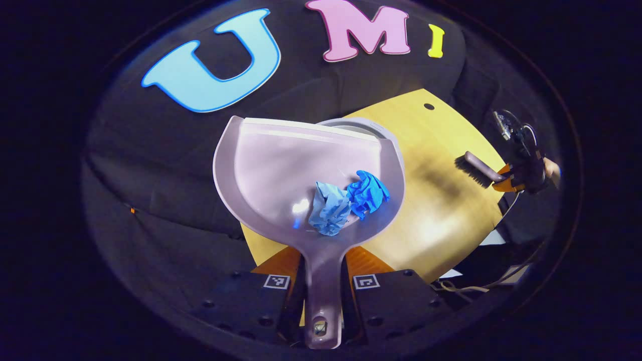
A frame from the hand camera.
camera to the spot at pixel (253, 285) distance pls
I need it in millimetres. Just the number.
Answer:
61
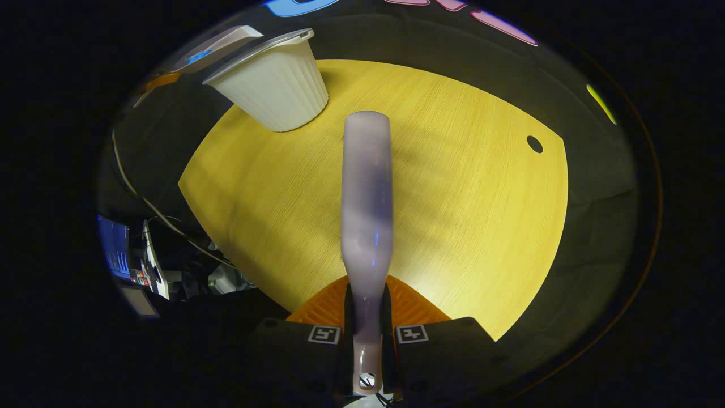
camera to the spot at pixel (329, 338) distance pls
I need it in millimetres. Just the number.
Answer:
59
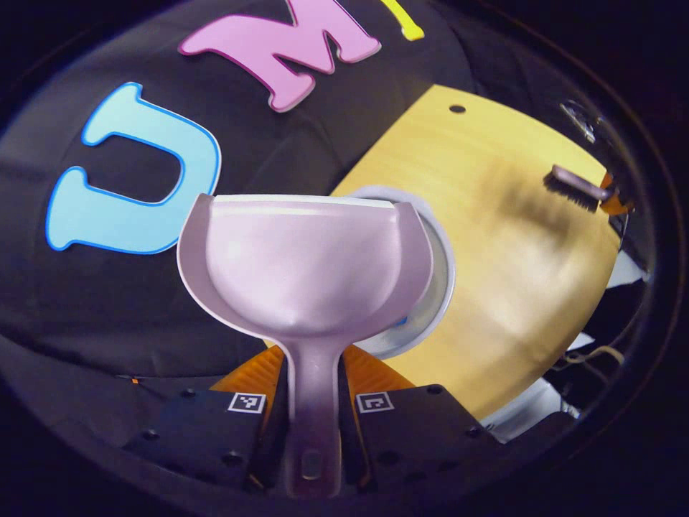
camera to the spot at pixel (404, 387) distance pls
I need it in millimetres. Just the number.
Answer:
87
